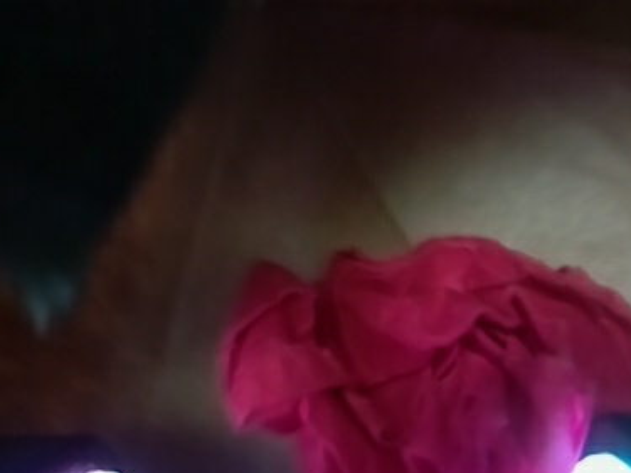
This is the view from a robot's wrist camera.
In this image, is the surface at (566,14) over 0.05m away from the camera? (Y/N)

Y.

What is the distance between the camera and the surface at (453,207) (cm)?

10.2cm.

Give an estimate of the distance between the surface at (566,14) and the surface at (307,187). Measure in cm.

5.7cm.

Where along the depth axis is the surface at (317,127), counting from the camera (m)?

0.108m.

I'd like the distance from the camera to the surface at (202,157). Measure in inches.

4.4in.

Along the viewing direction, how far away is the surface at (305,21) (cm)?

10.9cm.

